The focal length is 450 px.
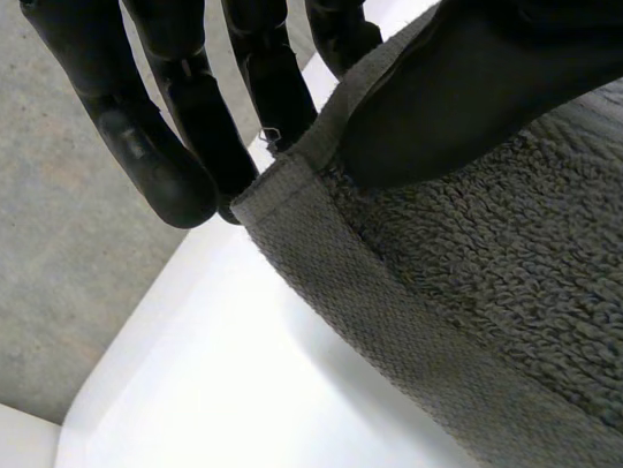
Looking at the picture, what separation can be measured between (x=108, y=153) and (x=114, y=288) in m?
0.162

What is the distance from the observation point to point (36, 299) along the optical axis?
516mm

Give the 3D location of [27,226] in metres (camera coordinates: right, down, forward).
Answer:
(-0.316, -0.008, 0.499)

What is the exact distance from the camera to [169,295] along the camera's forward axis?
0.467 metres

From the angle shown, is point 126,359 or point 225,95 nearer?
point 126,359

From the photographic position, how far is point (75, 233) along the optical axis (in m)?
0.520

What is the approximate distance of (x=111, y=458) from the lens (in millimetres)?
345

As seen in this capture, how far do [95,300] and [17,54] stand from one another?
281 millimetres

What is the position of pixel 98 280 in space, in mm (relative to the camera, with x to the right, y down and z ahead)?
(-255, 56, 539)

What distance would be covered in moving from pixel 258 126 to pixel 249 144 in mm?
26

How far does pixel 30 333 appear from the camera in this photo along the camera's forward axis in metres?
0.521

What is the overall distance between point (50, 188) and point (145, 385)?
26.7 cm

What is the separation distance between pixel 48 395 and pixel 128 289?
15.6 cm

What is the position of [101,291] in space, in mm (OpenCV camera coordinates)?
(-252, 69, 543)

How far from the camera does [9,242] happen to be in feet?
1.623

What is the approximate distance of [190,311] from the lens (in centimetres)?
39.0

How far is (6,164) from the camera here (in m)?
0.480

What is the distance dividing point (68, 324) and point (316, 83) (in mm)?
404

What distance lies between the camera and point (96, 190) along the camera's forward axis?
1.706 feet
